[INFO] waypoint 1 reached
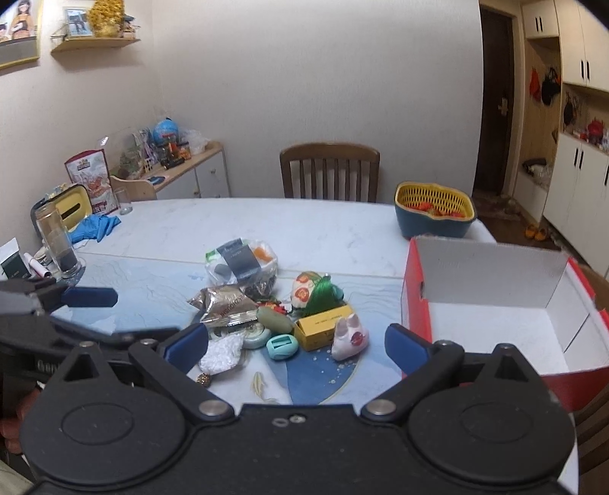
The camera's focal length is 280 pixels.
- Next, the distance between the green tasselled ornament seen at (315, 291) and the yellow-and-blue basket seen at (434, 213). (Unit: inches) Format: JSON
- {"estimate_in": 11.7}
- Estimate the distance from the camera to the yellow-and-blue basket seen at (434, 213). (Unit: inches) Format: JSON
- {"estimate_in": 19.7}
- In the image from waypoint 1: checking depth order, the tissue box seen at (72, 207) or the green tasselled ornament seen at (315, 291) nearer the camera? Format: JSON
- {"estimate": "green tasselled ornament"}
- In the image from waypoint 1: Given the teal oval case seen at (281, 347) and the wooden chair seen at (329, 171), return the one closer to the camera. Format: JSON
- {"estimate": "teal oval case"}
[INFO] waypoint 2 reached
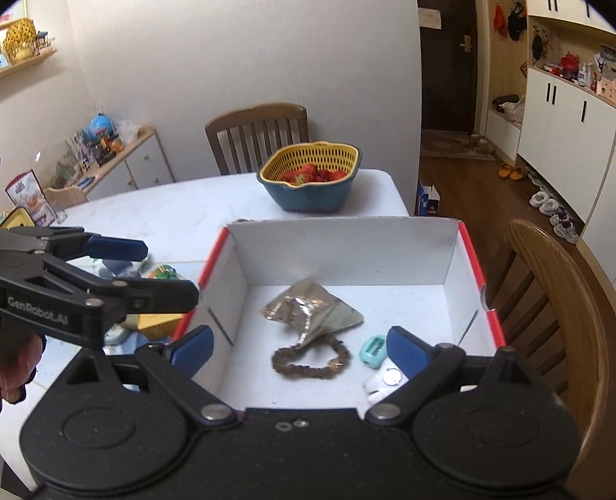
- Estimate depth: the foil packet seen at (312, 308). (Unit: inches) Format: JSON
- {"estimate_in": 12.1}
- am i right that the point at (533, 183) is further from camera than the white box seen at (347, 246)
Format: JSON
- {"estimate": true}
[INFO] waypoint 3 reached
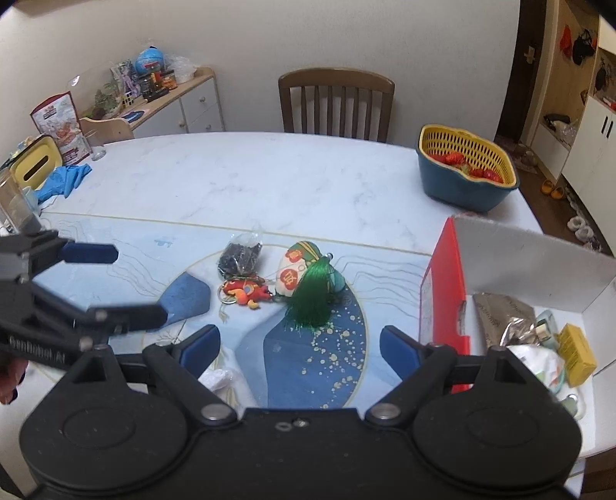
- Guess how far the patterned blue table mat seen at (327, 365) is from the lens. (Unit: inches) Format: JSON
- {"estimate_in": 10.5}
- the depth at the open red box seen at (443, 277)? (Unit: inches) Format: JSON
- {"estimate_in": 9.2}
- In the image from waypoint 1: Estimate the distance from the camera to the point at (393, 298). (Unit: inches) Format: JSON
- {"estimate_in": 16.5}
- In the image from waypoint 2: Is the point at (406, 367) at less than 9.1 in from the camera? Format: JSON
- {"estimate": true}
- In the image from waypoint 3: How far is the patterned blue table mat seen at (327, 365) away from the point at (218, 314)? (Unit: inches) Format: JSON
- {"estimate_in": 5.2}
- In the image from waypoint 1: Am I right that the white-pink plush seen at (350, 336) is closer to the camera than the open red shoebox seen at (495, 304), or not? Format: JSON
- {"estimate": true}
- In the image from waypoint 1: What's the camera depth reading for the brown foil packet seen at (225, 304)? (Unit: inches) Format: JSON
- {"estimate_in": 14.4}
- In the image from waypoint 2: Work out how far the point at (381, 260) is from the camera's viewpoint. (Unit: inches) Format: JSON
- {"estimate_in": 13.7}
